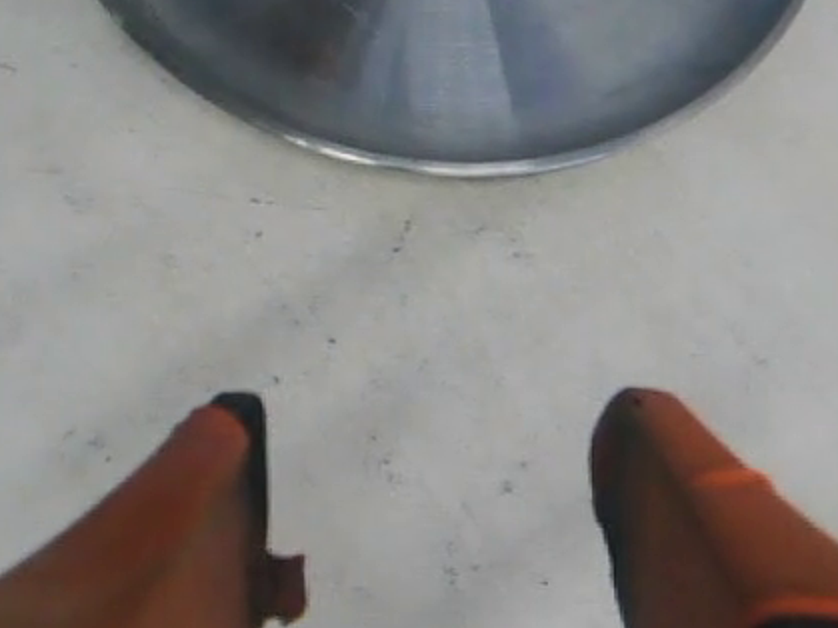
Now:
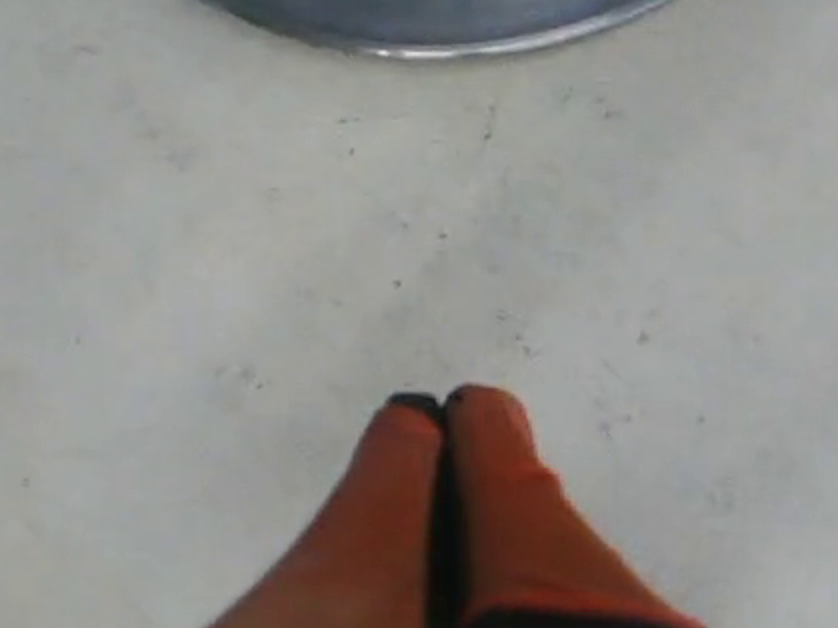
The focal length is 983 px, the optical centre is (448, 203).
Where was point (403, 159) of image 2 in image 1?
[307, 254]
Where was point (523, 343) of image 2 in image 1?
[388, 467]
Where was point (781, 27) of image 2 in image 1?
[690, 207]
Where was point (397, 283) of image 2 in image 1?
[274, 380]
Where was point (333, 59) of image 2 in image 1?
[258, 137]
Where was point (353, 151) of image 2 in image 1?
[258, 235]
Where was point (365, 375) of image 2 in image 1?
hidden
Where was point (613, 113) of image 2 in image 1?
[520, 254]
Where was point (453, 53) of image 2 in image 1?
[376, 162]
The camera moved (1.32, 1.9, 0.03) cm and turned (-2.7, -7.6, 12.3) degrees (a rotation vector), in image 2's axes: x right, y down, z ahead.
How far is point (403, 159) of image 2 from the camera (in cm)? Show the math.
Same point in image 1: (307, 254)
Lens distortion: small
With the camera's turn undone = (307, 254) rotated by (2.7, 7.6, -12.3) degrees = (446, 222)
Shift in y = 222 − 159 = 63 px
Pixels from centre = 222 − 203 = 19 px
Depth = (focal length × move down − pixels from centre × move ahead) ÷ shift = (983 × 1.9 − 19 × 0.03) ÷ 63 = (1867.7 − 0.57) ÷ 63 = 1867.13 ÷ 63 = 29.6 cm
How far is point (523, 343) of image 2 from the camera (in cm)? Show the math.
Same point in image 1: (388, 467)
Lens distortion: small
With the camera's turn undone = (388, 467) rotated by (2.7, 7.6, -12.3) degrees = (570, 412)
Shift in y = 412 − 343 = 69 px
Pixels from centre = 412 − 203 = 209 px
Depth = (focal length × move down − pixels from centre × move ahead) ÷ shift = (983 × 1.9 − 209 × 0.03) ÷ 69 = (1867.7 − 6.27) ÷ 69 = 1861.43 ÷ 69 = 27.0 cm
